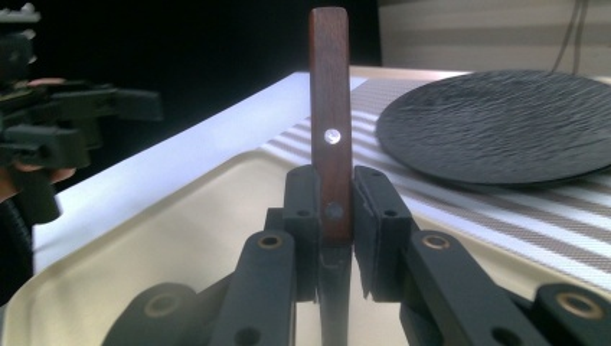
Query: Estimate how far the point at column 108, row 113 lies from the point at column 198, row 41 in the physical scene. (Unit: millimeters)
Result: ~617 millimeters
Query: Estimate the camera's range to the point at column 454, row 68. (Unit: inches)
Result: ~55.4 inches
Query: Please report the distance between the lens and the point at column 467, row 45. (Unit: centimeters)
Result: ~132.6 centimeters
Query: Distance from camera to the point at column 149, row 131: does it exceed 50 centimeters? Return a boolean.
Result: True
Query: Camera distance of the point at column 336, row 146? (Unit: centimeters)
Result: ~9.4 centimeters
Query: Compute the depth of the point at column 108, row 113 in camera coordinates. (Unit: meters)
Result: ~0.263 meters
